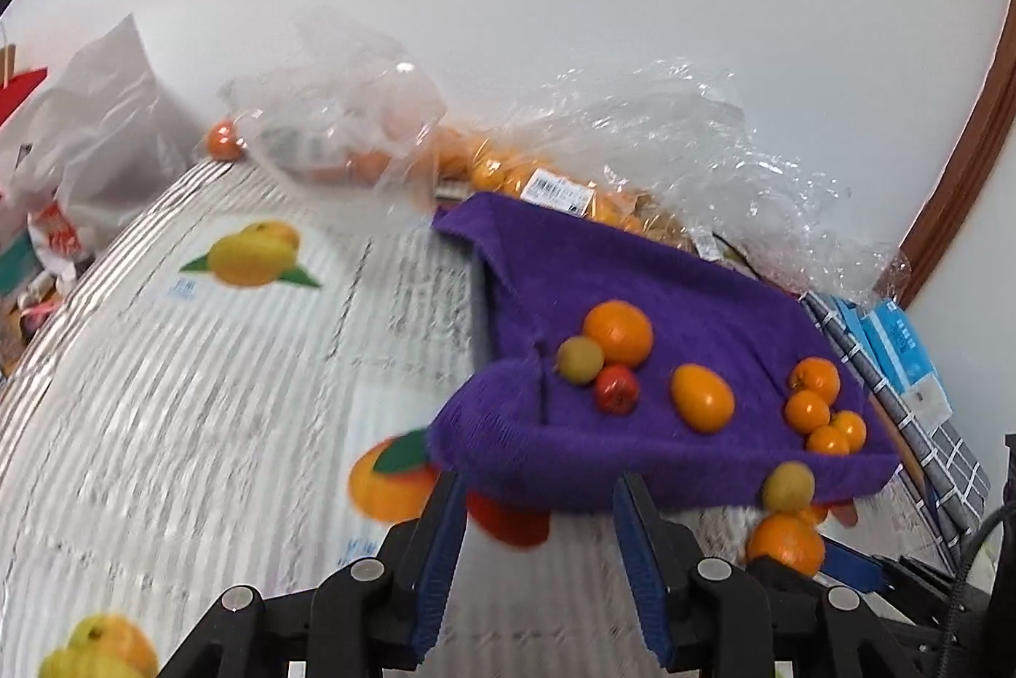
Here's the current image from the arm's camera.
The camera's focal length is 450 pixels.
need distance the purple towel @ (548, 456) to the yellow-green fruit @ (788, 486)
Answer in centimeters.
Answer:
12.5 cm
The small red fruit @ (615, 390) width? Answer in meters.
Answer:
0.024 m
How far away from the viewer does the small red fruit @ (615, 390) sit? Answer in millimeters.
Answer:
219 mm
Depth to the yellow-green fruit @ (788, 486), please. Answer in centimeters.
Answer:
19.1 cm
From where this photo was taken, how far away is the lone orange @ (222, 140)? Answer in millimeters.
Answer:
263 mm
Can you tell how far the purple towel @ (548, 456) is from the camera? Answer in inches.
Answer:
6.4 in
